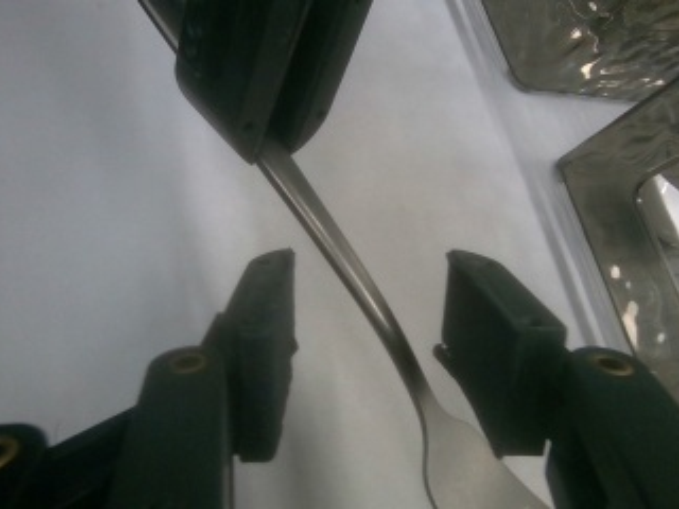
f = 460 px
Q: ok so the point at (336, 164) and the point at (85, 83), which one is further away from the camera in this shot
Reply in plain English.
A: The point at (336, 164) is further.
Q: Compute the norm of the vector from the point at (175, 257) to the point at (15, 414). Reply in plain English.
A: Straight line: 58 millimetres.
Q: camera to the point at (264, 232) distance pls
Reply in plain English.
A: Depth: 161 millimetres.
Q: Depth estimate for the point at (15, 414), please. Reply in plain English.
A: The depth is 113 millimetres.
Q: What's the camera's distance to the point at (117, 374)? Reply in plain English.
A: Roughly 126 millimetres from the viewpoint.
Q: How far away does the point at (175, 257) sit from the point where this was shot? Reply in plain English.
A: Looks like 145 millimetres.
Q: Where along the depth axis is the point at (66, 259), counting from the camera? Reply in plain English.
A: Roughly 131 millimetres.
